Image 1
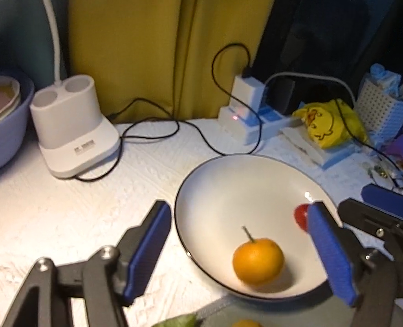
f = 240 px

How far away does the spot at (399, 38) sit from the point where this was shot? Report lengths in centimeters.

approx. 54.1 cm

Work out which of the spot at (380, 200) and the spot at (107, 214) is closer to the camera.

the spot at (380, 200)

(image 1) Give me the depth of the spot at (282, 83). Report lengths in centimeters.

approx. 36.1 cm

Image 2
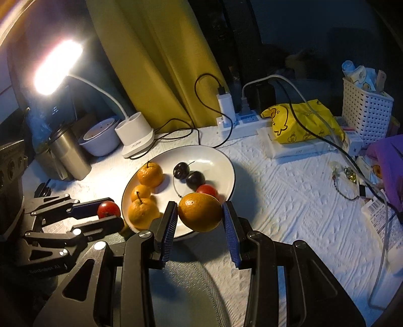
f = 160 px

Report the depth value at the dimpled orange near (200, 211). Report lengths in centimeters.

approx. 10.9 cm

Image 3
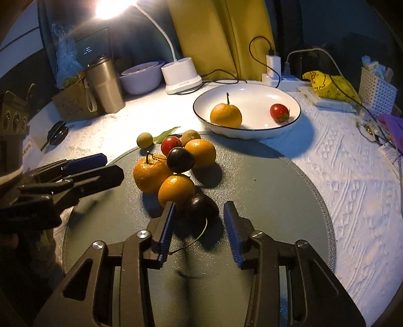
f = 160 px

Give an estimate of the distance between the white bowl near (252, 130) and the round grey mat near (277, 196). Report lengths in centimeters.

approx. 7.9 cm

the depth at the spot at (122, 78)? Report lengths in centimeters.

approx. 33.8 cm

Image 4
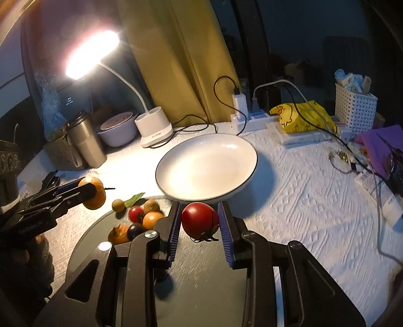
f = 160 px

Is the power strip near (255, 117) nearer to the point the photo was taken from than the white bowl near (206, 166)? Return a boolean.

false

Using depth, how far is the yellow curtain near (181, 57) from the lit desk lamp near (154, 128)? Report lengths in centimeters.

approx. 21.6 cm

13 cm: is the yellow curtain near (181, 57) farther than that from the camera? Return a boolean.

true

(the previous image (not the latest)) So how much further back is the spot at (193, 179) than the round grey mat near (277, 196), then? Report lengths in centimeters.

approx. 3.3 cm

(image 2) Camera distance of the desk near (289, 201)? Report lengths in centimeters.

approx. 17.2 cm

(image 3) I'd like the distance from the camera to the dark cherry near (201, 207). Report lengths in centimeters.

approx. 12.1 cm

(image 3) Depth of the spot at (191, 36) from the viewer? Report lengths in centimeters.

approx. 31.6 cm

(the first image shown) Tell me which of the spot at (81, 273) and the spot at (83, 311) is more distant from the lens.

the spot at (83, 311)

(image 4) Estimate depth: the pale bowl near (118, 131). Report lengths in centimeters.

approx. 40.4 cm

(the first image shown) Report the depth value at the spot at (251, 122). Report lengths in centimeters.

approx. 35.2 cm

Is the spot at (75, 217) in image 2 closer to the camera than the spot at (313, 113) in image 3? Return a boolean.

true

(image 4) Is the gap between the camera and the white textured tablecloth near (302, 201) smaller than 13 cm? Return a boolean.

false

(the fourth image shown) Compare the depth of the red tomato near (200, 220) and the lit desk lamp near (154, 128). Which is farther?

the lit desk lamp

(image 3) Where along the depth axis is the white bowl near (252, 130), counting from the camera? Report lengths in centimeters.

approx. 16.9 cm

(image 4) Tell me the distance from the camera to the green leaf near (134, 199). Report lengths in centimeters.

approx. 25.7 cm

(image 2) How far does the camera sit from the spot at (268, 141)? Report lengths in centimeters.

approx. 24.8 cm

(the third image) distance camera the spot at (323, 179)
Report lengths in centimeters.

approx. 13.8 cm

